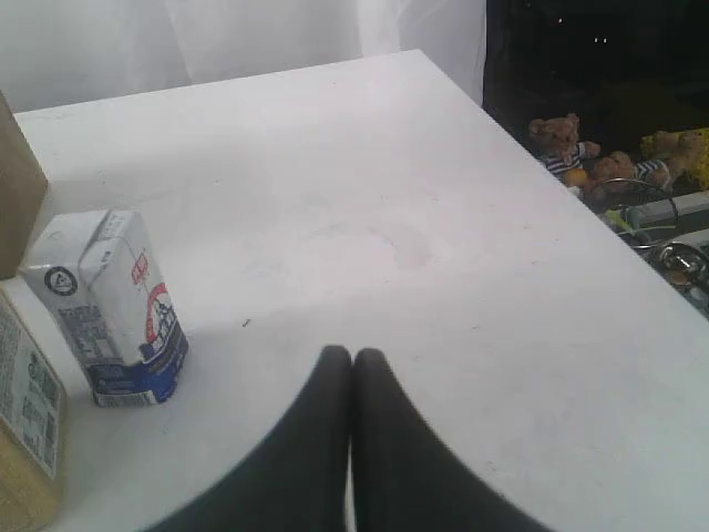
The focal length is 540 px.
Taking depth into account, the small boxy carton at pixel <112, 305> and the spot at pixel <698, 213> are 56 inches apart.
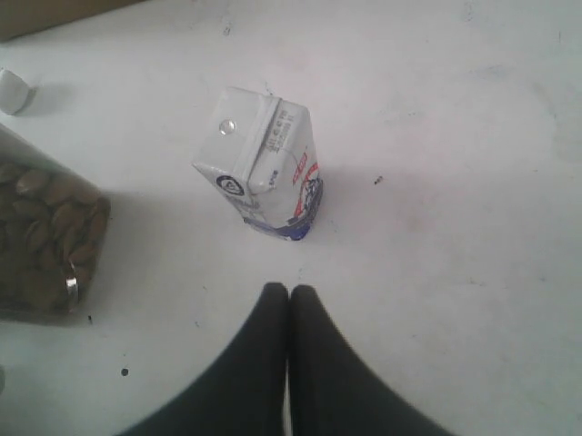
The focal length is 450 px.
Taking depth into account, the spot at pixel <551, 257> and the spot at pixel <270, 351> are 9 inches apart.
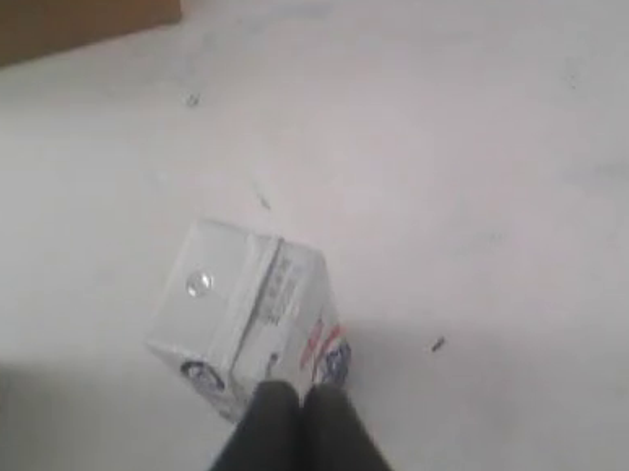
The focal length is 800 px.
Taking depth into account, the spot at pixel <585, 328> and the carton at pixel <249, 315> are 6 inches apart.
